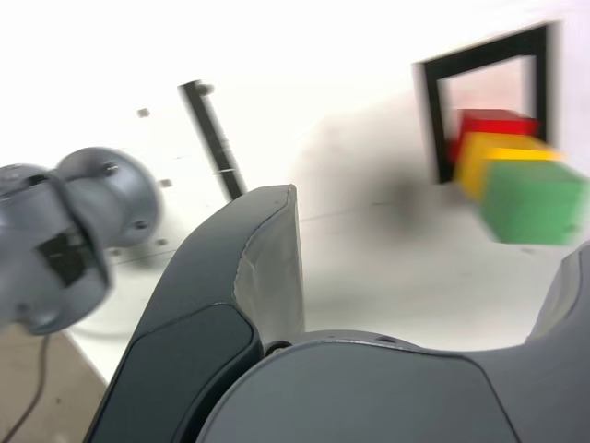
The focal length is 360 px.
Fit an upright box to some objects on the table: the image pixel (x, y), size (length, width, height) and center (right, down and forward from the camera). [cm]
1. yellow cube: [471, 168], [5.5, 3.2, 8.2], [13.7, -5.4, 26.5] cm
2. red cube: [482, 120], [5.9, 2.7, 4.2], [14.3, -7.4, 27.6] cm

